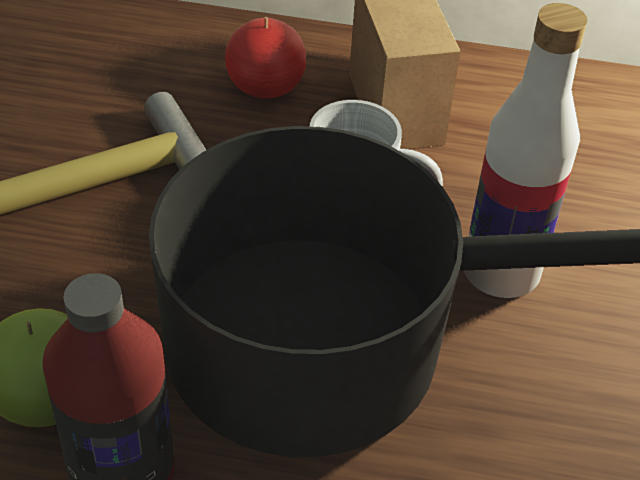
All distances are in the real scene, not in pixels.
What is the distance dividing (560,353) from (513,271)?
67 mm

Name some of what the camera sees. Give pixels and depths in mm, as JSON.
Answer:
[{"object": "pot", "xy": [320, 282], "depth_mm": 818}, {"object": "hammer", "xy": [110, 162], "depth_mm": 870}]

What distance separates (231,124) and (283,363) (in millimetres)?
350

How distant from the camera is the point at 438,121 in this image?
0.913 metres

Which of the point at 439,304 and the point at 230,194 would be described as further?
the point at 230,194

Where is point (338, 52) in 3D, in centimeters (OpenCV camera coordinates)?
(1.7, -17.4, 101.8)

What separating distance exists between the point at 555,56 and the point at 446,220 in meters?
0.129

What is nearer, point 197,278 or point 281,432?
point 281,432

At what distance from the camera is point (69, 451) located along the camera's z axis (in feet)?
2.110

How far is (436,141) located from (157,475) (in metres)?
0.397

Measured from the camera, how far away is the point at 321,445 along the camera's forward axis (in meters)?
0.710

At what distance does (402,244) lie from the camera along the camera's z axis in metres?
0.802

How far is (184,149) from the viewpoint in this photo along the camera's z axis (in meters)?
0.881

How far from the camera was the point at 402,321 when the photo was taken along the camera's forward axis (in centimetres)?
79.6

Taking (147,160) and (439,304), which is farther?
(147,160)

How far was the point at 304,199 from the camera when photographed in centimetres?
81.6

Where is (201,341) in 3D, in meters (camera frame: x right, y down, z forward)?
(-0.071, 0.061, 0.662)

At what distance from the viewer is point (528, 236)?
0.695 meters
